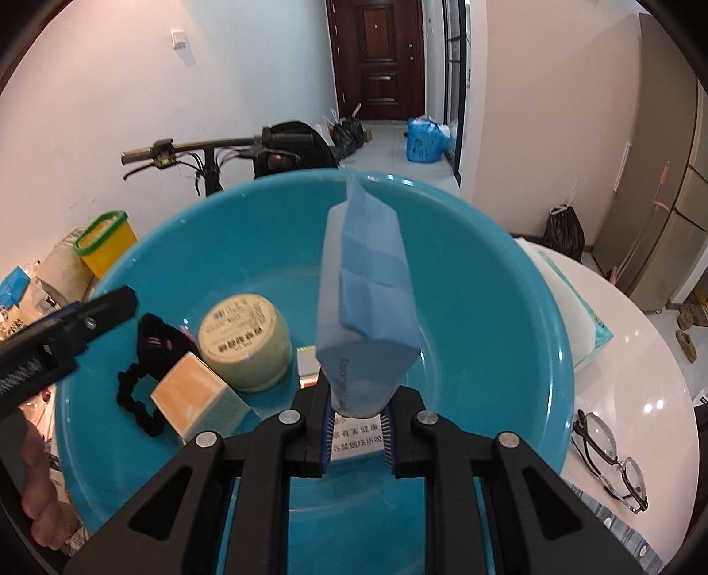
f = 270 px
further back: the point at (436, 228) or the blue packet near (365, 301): The point at (436, 228)
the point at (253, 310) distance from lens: 19.8 cm
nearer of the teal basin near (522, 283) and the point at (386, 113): The teal basin near (522, 283)
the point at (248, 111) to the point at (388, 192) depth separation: 103.3 cm
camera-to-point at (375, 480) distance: 15.0 cm
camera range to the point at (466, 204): 19.4 cm
